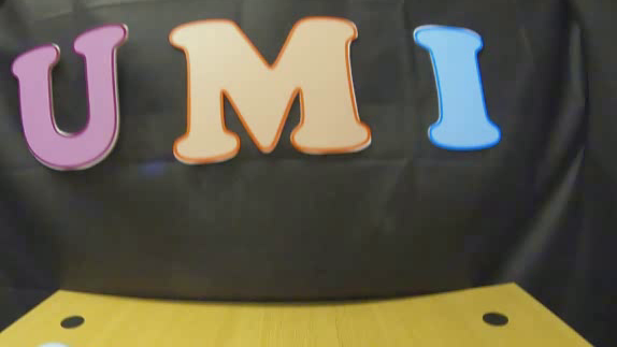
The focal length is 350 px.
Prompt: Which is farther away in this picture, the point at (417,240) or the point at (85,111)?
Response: the point at (417,240)

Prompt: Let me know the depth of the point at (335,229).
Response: approx. 64 cm

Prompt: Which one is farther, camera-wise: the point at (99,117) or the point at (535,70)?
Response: the point at (535,70)

